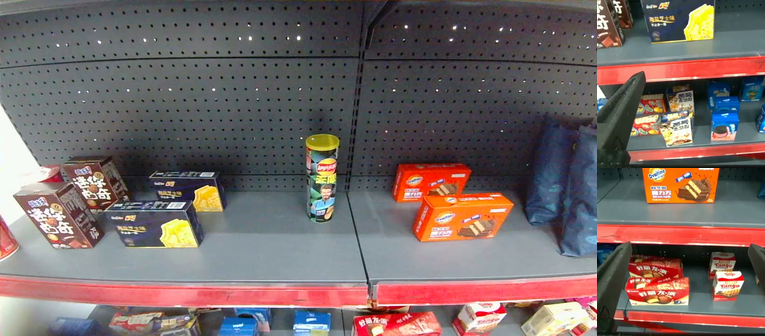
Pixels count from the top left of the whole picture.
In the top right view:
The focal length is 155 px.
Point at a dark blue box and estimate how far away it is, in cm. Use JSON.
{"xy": [679, 21], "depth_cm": 34.9}
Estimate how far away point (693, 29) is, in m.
0.363
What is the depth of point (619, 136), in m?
0.084
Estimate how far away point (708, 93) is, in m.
0.658
